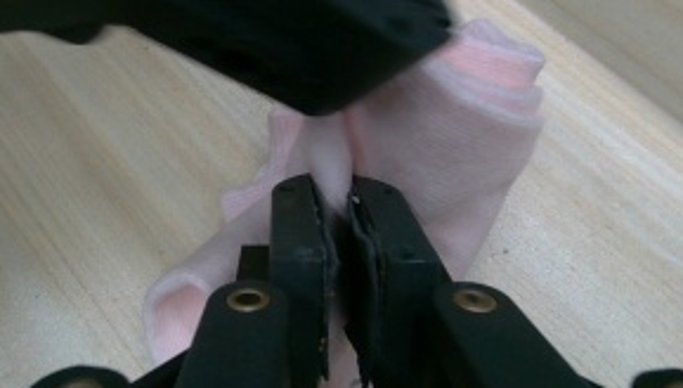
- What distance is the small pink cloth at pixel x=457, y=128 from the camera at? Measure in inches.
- It's roughly 3.5 in from the lens.
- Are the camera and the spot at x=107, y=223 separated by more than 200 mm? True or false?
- false
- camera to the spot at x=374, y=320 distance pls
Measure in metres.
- I'd estimate 0.074 m.
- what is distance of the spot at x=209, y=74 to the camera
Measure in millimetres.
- 146 mm from the camera.
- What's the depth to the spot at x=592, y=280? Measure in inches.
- I'd say 5.1 in.
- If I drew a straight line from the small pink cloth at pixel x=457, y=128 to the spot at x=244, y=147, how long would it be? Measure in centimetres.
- ~6.9 cm
